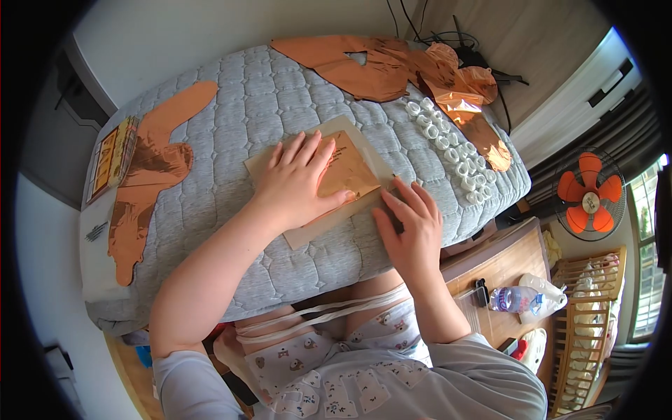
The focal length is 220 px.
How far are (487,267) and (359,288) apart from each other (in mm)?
528

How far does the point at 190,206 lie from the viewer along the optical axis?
0.906ft

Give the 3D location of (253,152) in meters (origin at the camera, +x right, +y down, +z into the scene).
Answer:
(-0.148, -0.107, 0.318)

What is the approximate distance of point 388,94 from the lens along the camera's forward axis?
37.9 centimetres

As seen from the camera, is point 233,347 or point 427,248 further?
point 233,347

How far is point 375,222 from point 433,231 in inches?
3.39

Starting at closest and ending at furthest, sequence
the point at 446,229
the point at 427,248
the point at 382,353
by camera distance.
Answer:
1. the point at 427,248
2. the point at 446,229
3. the point at 382,353

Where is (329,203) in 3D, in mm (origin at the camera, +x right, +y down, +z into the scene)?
(-20, -20, 289)

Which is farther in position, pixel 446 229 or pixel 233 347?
pixel 233 347

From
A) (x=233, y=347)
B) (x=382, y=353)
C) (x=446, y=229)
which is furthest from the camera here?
(x=233, y=347)

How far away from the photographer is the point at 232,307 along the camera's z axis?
0.913 feet

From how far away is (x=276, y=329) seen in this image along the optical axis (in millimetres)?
438

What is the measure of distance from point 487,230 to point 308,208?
106.7 cm

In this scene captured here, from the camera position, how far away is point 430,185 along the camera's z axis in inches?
13.50

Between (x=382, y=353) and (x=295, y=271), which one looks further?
(x=382, y=353)

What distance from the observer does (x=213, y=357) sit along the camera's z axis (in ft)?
1.511

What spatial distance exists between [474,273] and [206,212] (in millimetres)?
823

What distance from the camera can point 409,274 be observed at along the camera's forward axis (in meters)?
0.281

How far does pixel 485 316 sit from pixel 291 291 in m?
0.745

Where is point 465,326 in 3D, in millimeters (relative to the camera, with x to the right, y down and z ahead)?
(232, 206, 325)

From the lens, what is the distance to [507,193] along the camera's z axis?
0.371m

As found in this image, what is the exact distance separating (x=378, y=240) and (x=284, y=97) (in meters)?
0.317

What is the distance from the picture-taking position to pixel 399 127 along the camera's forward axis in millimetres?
366
